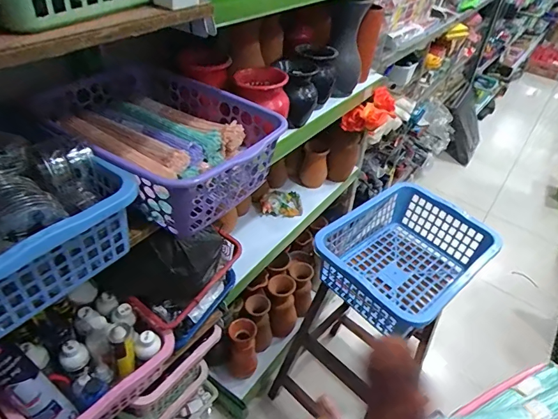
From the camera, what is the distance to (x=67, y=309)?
2.813 ft

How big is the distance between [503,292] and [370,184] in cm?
94.2

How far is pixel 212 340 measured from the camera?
44.17 inches

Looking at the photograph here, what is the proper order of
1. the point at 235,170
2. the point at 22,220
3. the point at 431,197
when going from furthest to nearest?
the point at 431,197 → the point at 235,170 → the point at 22,220

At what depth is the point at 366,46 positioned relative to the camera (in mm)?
1274

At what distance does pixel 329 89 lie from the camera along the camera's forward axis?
1116 mm

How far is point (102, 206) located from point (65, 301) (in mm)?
431

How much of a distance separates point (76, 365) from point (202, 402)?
0.663 m

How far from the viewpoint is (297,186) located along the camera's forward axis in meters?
1.498

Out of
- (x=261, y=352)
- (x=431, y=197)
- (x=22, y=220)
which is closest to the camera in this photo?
(x=22, y=220)

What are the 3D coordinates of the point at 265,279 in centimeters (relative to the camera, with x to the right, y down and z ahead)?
(-5.0, 26.5, 147.9)

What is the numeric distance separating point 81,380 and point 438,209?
98.4cm

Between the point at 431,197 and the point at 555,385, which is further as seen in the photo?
the point at 431,197

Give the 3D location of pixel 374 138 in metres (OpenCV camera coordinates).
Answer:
(0.429, -0.320, 1.755)

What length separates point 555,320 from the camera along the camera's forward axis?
1.959 m

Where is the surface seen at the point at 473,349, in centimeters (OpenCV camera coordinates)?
(106.5, 76.4, 213.9)

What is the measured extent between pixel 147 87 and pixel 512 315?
2.098 m

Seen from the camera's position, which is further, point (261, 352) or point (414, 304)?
point (261, 352)

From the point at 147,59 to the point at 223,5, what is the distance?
31.3 cm

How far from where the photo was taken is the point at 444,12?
6.276 feet

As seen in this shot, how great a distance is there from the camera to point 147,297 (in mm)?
940

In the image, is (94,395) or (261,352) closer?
(94,395)

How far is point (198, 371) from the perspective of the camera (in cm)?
126.9
